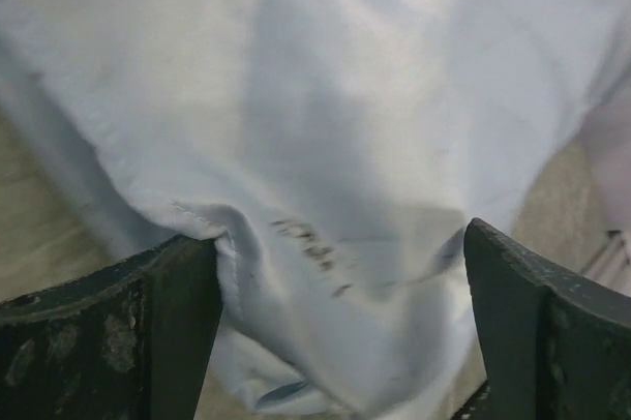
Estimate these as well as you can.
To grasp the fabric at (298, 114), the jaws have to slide left.
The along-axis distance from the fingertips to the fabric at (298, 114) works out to 0.8 in.
